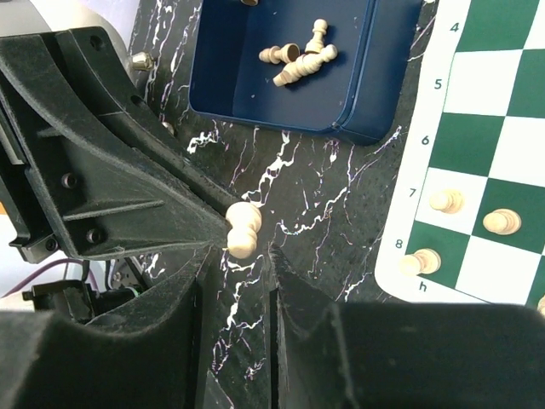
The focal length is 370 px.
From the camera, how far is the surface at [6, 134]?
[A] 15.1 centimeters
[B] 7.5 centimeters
[A]
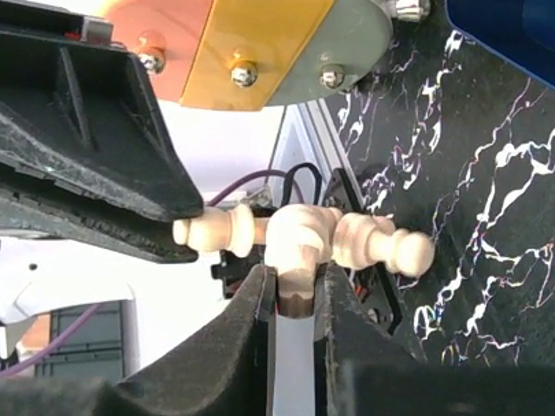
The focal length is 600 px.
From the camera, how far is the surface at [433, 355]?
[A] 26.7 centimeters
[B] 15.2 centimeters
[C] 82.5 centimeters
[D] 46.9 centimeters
[D]
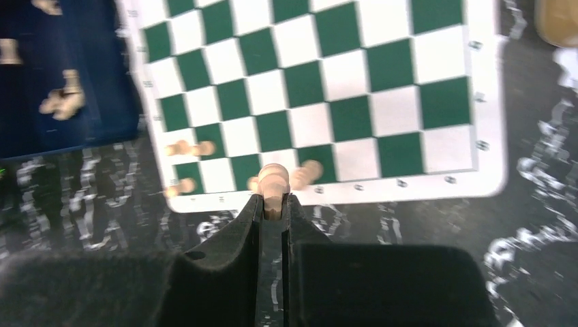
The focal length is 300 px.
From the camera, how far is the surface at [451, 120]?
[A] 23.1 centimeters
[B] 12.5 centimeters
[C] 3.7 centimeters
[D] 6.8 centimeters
[A]
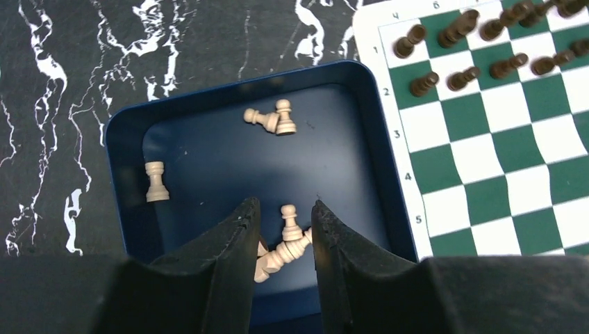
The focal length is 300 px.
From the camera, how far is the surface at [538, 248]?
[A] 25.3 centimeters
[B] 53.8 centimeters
[A]
